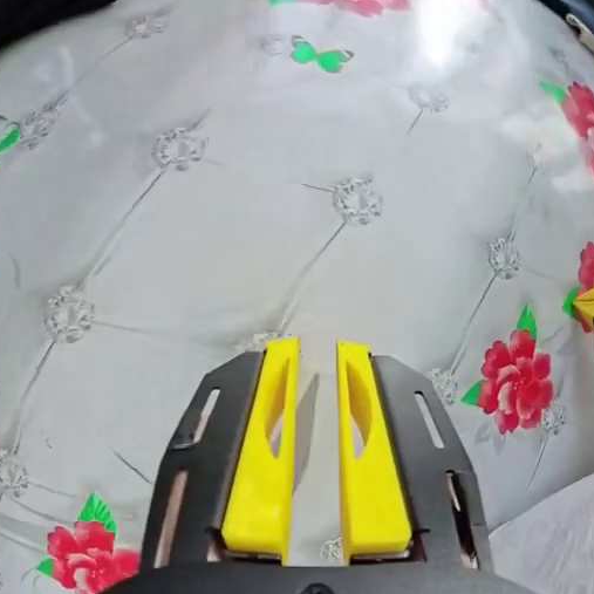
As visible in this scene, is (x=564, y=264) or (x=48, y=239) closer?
(x=48, y=239)

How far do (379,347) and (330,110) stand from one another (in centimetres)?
15.0

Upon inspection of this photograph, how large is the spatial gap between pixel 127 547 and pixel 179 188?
21.2cm

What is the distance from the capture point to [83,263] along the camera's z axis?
6.43 inches

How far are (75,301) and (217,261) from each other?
84mm

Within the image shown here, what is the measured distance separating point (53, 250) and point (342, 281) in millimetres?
168

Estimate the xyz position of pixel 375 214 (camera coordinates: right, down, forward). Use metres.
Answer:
(0.046, -0.049, 0.189)

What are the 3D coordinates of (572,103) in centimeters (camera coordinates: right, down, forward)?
(28.1, -21.9, 24.0)

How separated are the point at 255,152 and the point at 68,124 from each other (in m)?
0.12

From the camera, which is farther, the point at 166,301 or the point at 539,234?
the point at 539,234

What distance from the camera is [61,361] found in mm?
155

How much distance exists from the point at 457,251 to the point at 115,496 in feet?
0.84

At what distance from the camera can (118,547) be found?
143mm

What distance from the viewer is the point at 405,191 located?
194mm

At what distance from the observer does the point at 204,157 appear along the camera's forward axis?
0.18m

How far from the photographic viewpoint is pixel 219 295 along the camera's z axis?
17.1 centimetres

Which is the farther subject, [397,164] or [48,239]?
[397,164]

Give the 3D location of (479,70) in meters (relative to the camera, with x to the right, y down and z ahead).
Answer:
(0.149, -0.200, 0.221)

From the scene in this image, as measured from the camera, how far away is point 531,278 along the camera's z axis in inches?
7.96

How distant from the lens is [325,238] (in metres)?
0.18

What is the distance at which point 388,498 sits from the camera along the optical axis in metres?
0.06
